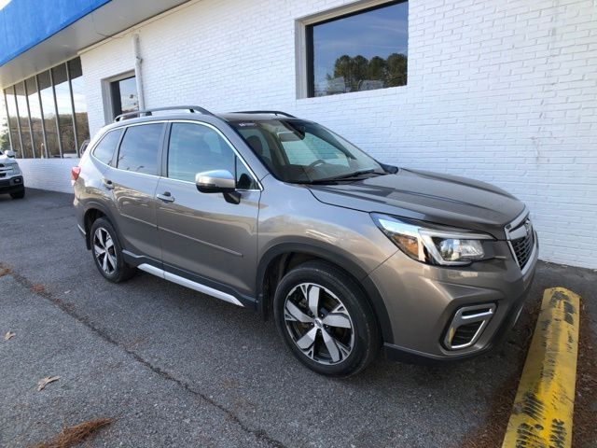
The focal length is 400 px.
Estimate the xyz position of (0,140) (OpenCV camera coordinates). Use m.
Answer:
(-15.04, -4.21, 20.39)

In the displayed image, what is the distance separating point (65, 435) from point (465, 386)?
2420mm

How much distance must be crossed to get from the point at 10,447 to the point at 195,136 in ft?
7.95

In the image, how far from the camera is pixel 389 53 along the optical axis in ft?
19.4

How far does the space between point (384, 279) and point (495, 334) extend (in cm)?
70

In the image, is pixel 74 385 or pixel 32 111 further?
pixel 32 111

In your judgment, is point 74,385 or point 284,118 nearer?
point 74,385

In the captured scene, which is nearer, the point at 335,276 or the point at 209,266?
the point at 335,276

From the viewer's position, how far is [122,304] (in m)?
4.01

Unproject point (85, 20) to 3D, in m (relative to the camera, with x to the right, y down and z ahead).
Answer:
(-4.91, -4.69, 9.30)

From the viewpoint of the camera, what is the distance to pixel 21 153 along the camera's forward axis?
61.0 feet

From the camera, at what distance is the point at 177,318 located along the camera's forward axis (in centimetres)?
366

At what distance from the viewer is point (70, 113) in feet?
44.9

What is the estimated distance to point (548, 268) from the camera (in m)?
4.76

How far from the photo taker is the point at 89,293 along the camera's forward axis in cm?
433

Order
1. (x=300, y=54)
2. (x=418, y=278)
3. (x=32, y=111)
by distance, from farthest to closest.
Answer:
(x=32, y=111)
(x=300, y=54)
(x=418, y=278)

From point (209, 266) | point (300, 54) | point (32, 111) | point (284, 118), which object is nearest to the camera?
point (209, 266)

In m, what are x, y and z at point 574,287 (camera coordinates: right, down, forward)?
(2.87, 0.65, 4.20)

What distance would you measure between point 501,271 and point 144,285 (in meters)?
3.65

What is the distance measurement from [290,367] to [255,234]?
3.21 feet

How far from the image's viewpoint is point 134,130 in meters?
4.15

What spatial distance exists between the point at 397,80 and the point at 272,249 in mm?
4129

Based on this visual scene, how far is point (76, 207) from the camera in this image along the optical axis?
192 inches
